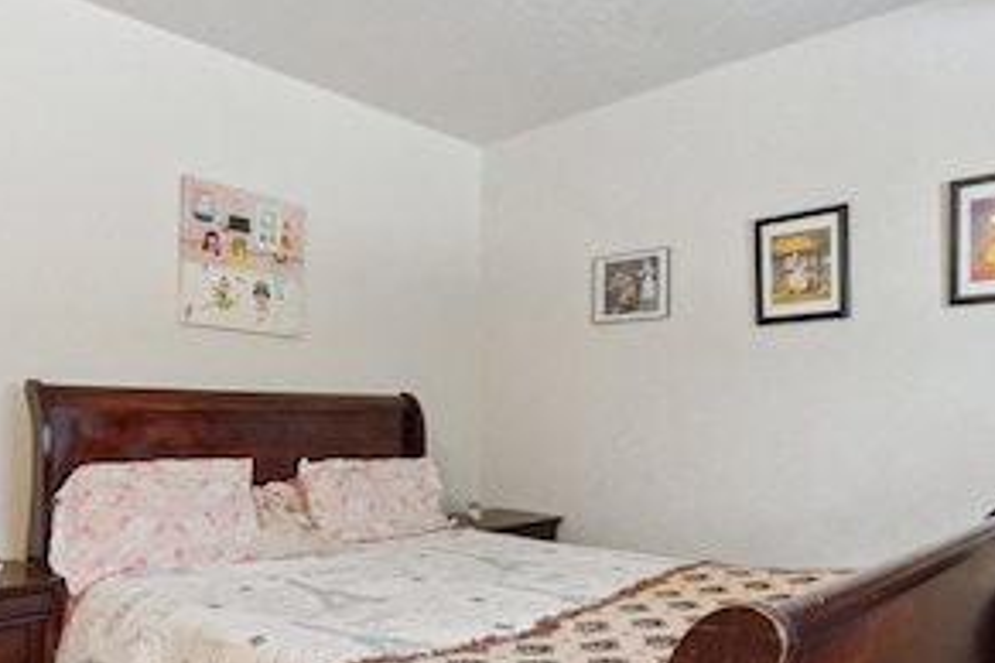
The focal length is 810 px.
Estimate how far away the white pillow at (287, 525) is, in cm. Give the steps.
Endpoints: (287, 481), (287, 557)
True size ≈ 28.6 cm
Apparent size = 557 - 481 = 76 px
Distance from the camera = focal length * true size / apparent size = 810 * 28.6 / 76 = 304.8 cm
